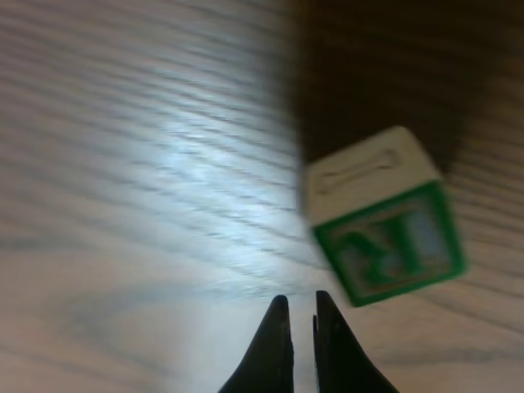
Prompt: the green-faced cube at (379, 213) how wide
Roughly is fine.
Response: 29 millimeters

